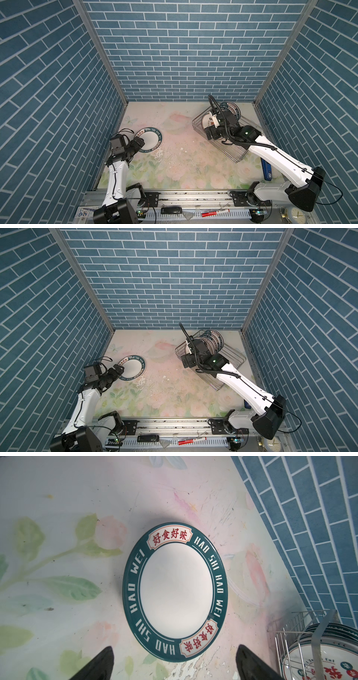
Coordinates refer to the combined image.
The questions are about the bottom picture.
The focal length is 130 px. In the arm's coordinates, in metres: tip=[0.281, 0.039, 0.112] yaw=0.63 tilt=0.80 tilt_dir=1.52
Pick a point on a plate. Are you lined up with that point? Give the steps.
Plate: pixel (174, 592)
Spot straight below the gripper: (139, 629)
Error right in the picture ≈ 0.069 m
Error up in the picture ≈ 0.044 m
Picture right, in the arm's axes = (cos(yaw), sin(yaw)) = (cos(0.63), sin(0.63)) = (0.808, 0.589)
Picture up, in the arm's axes = (-sin(yaw), cos(yaw)) = (-0.589, 0.808)
Move = error right × picture right + error up × picture up = 0.069 × (0.808, 0.589) + 0.044 × (-0.589, 0.808) = (0.030, 0.076) m
Goal = tip + move = (0.281, 0.039) + (0.030, 0.076) = (0.311, 0.115) m
Distance to move = √(0.030² + 0.076²) = 0.082 m
Lined up (within 0.02 m)? 0.082 ≥ 0.02, so no
